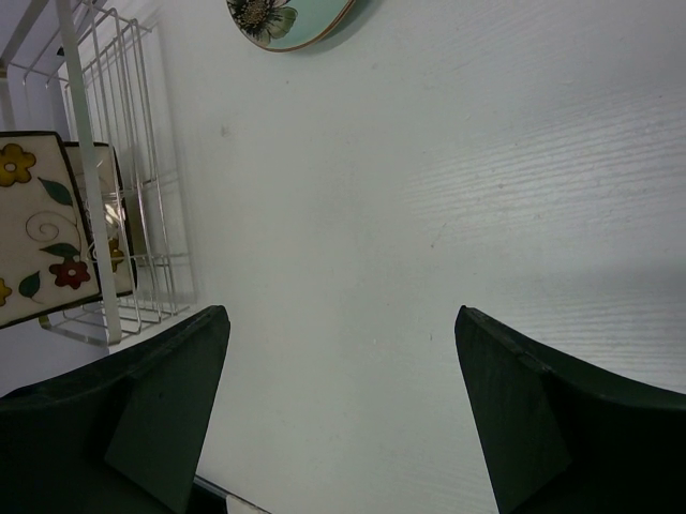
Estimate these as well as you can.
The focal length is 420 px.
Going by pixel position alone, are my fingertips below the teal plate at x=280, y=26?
Yes.
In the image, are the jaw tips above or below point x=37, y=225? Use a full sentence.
In the image, the jaw tips are below point x=37, y=225.
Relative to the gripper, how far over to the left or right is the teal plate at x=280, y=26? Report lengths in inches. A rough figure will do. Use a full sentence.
Laterally, the teal plate at x=280, y=26 lies away from the gripper tips by 2 inches to the left.
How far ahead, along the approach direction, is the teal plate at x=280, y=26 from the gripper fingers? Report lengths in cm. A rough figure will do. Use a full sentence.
The approach depth from the fingertips to the teal plate at x=280, y=26 is about 30 centimetres.
